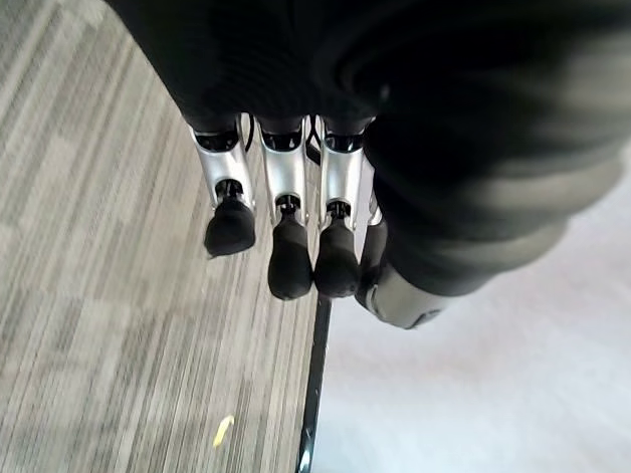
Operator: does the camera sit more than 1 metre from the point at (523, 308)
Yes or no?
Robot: no
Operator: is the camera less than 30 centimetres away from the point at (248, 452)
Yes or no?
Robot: no
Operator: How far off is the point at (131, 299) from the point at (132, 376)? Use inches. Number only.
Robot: 5.2
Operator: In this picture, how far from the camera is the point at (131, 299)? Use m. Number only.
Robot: 0.563
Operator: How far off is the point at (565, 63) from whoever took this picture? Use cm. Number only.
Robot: 4.6
